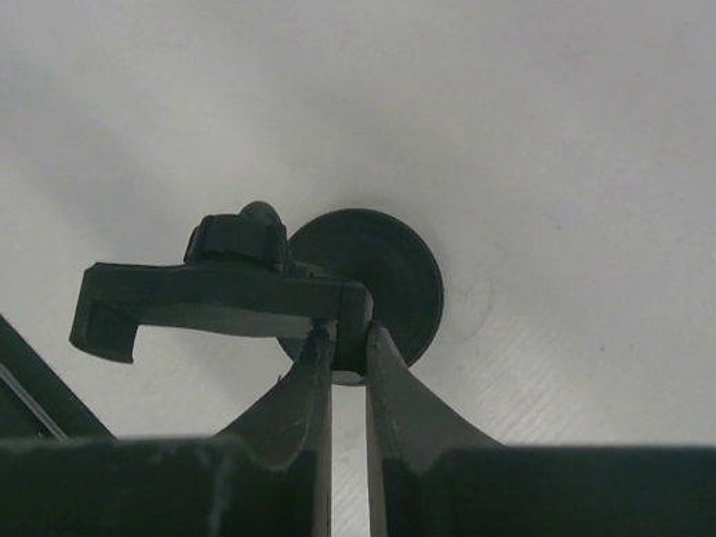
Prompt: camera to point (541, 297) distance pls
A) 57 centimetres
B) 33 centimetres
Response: B

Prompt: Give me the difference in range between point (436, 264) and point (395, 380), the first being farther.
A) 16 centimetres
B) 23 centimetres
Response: B

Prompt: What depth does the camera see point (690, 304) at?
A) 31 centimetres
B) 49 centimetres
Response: A

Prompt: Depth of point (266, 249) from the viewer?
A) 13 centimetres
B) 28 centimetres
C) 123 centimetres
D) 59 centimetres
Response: A

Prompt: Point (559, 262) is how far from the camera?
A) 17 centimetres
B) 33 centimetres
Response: B

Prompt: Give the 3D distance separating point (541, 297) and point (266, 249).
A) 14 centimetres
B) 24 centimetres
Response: B

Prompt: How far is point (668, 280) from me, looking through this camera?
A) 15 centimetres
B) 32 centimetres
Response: B

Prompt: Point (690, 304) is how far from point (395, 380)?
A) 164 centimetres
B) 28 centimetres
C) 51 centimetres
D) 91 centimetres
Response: B

